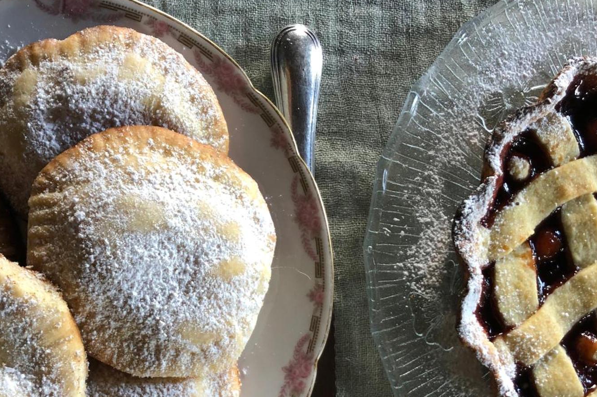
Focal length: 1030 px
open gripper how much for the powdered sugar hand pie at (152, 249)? Maybe 11 cm.
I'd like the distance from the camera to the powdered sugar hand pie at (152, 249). I'd say 41 cm.
